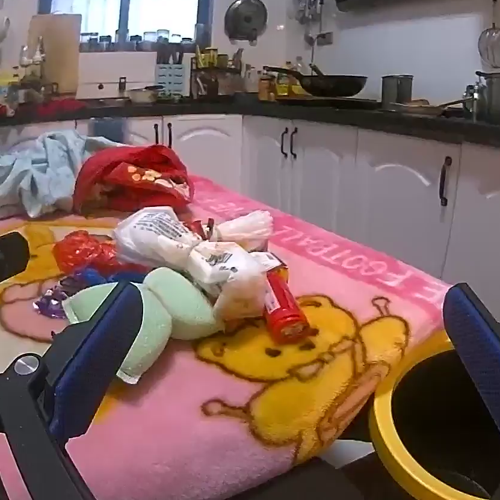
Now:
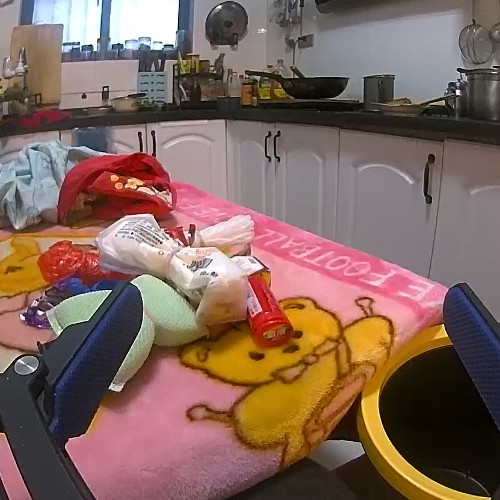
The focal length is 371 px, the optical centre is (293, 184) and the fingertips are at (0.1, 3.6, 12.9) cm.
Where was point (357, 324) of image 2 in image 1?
[373, 324]
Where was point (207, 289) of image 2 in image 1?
[226, 283]
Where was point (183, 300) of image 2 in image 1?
[201, 294]
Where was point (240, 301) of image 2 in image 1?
[259, 296]
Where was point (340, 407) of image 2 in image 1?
[353, 406]
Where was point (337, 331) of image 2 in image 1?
[354, 330]
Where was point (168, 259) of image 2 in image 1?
[187, 252]
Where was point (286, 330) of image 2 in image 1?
[303, 328]
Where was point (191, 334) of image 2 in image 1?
[207, 328]
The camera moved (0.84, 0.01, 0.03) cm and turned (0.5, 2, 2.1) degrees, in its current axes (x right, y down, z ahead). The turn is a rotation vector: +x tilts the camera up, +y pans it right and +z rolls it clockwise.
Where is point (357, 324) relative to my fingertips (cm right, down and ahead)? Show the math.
In image 1: (373, 324)
Lens distortion: too large to triangulate
Estimated depth ≈ 33.6 cm
Right of the camera ≈ 6.2 cm
Down from the camera ≈ 13.5 cm
Offset = (right, down, depth) - fingertips = (6.2, 13.5, 33.6) - (0.1, 3.6, 12.9) = (6.1, 9.9, 20.7) cm
Between the fingers? no
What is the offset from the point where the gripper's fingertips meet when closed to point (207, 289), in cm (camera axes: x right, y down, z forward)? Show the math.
In image 1: (226, 283)
Lens distortion: small
Without the rotation = (226, 283) rotated by (-0.5, -2, -2.1) degrees = (216, 290)
Parallax in x = 216 - 207 = 9 px, too small to triangulate
Estimated depth ≈ 28.5 cm
Right of the camera ≈ -6.9 cm
Down from the camera ≈ 8.4 cm
Offset = (right, down, depth) - fingertips = (-6.9, 8.4, 28.5) - (0.1, 3.6, 12.9) = (-7.0, 4.8, 15.6) cm
Between the fingers? no
